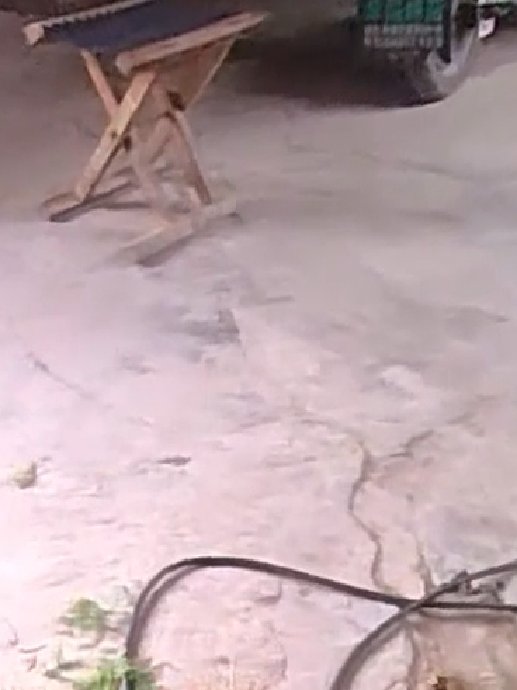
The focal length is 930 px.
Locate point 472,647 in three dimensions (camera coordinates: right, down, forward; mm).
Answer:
(219, 316, 995)

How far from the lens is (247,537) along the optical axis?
1061 mm

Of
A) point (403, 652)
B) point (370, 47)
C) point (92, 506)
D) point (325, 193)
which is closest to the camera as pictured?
point (403, 652)

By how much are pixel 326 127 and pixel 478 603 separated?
3.851 feet

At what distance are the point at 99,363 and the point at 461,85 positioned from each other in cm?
125.5

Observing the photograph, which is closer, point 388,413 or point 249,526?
point 249,526

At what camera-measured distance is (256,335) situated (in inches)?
53.96

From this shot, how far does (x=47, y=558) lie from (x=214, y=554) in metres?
0.185

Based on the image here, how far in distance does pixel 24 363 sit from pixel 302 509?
561 mm

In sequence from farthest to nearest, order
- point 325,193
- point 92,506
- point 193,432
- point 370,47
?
point 370,47 → point 325,193 → point 193,432 → point 92,506

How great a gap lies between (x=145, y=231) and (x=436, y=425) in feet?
1.922

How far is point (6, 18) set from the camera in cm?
220.5

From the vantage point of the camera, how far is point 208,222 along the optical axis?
156.2 cm

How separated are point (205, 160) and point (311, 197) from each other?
0.204 metres

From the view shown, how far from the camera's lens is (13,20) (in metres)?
2.230

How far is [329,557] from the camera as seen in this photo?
1.050 meters

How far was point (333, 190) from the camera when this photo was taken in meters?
1.761

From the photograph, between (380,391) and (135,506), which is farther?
(380,391)

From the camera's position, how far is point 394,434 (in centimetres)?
123.1

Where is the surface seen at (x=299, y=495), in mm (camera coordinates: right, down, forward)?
(47, 180, 1117)

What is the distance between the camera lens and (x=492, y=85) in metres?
2.224

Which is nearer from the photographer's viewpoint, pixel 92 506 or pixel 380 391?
pixel 92 506

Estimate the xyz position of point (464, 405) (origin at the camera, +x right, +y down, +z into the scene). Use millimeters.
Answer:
(272, 83, 1301)
